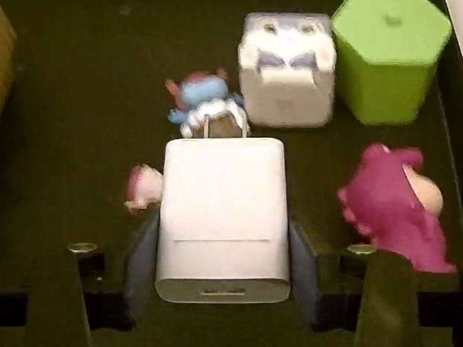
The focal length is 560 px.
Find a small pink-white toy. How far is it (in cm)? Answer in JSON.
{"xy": [144, 186], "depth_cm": 23.3}
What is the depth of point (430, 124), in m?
0.271
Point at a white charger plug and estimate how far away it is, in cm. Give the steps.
Pixel: (222, 217)
Edge pixels: (159, 220), (288, 220)
Span in the image = 288 - 159 = 129 px
Actual span: about 3.0 cm
Depth = focal length * actual span / span in the image = 560 * 3.0 / 129 = 13.0 cm
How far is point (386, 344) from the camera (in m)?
0.064
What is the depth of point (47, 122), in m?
0.299
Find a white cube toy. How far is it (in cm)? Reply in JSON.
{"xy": [287, 71], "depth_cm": 25.5}
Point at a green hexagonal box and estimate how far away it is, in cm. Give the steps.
Pixel: (392, 53)
Edge pixels: (338, 56), (441, 56)
Span in the image = 441 - 338 = 103 px
Actual span: about 4.9 cm
Depth = focal length * actual span / span in the image = 560 * 4.9 / 103 = 26.6 cm
